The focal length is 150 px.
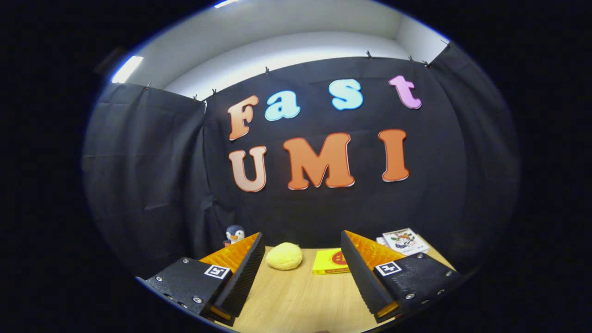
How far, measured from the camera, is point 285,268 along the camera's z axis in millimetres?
522

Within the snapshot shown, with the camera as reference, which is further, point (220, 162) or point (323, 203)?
point (220, 162)

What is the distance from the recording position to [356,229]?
72.2 cm

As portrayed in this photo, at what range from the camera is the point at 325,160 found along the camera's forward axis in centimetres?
77.6

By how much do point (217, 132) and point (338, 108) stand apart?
3.069 ft

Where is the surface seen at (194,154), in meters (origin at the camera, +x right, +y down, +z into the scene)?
(-0.888, -0.175, 1.035)

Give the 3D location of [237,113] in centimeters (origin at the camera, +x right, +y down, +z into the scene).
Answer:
(-46.7, -50.9, 98.5)

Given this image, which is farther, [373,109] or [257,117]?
[257,117]

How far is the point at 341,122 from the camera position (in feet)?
2.446

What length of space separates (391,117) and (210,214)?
144.9 centimetres

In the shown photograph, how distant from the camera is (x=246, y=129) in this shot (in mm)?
955

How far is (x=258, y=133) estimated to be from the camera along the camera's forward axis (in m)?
0.919

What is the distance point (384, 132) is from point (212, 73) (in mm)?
1928

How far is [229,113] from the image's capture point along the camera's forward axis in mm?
1018

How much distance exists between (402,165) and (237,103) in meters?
1.204

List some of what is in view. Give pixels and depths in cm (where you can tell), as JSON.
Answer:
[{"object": "white illustrated booklet", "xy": [405, 240], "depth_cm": 47.0}, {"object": "small penguin toy", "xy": [235, 234], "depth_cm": 64.7}, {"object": "flat yellow box", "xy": [329, 262], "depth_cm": 51.5}, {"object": "round yellow plush ball", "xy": [283, 255], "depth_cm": 53.5}, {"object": "light wooden bench", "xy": [296, 296]}]

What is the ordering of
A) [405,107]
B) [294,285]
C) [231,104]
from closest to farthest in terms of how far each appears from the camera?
[294,285], [405,107], [231,104]

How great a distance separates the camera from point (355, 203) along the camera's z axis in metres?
0.728
